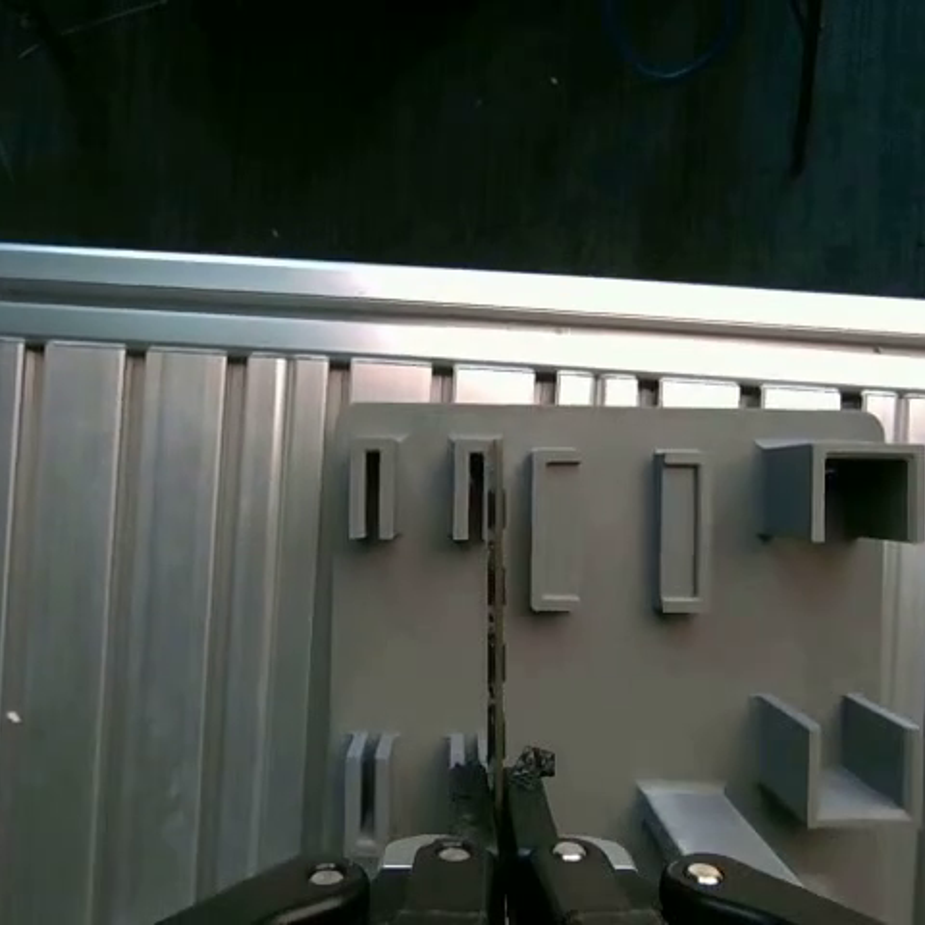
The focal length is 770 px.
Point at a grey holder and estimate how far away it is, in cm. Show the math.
Pixel: (868, 789)
Opposite edges: (757, 762), (919, 759)
Size in the image = √((919 − 757)² + (762 − 759)²) = 162 px
True size ≈ 5.2 cm
Depth = focal length × true size / size in the image = 770 × 5.2 / 162 = 24.7 cm
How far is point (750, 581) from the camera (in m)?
0.286
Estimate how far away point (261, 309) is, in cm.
29.8
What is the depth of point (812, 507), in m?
0.250
